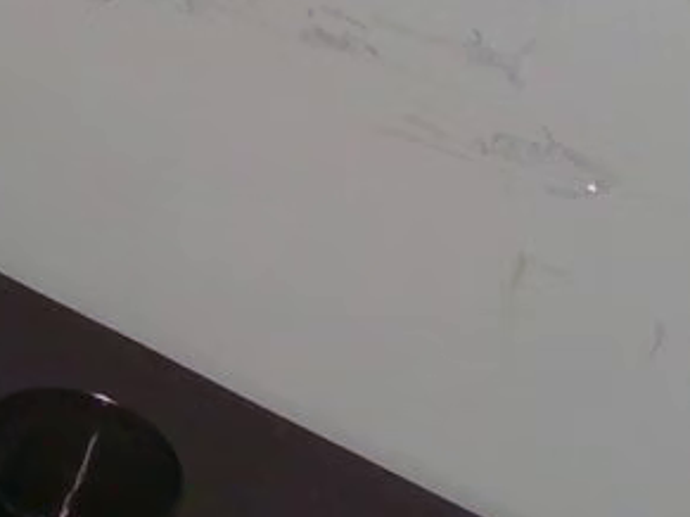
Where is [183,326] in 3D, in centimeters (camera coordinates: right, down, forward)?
(-7.8, 3.3, 44.5)

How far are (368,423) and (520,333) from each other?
8.3 cm

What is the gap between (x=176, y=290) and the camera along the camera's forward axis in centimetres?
44.0

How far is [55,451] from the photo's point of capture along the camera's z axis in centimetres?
30.4

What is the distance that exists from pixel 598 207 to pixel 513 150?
41 mm

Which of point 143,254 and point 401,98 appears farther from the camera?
point 143,254

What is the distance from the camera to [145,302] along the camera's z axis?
1.463 ft

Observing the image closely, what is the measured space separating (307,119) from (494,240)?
9.4 centimetres

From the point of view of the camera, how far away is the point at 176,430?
0.396 m

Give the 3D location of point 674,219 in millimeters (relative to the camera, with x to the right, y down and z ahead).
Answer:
(129, -15, 384)

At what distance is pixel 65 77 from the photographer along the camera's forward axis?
41.7 cm

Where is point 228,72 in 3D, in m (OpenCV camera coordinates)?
(-0.051, -0.080, 0.401)

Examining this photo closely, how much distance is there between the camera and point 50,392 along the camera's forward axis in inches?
11.60

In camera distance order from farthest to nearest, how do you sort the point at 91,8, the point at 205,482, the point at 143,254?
the point at 143,254, the point at 91,8, the point at 205,482

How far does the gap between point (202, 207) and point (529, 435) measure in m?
0.179

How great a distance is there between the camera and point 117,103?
416 millimetres

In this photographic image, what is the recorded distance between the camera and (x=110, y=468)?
30.8 centimetres

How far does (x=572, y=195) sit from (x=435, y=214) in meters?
0.056

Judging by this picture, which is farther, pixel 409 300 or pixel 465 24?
pixel 409 300

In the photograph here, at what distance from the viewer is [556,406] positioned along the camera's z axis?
42.0 cm

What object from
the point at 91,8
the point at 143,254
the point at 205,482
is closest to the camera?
the point at 205,482

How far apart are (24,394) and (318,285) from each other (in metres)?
0.167

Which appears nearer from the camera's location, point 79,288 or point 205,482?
point 205,482
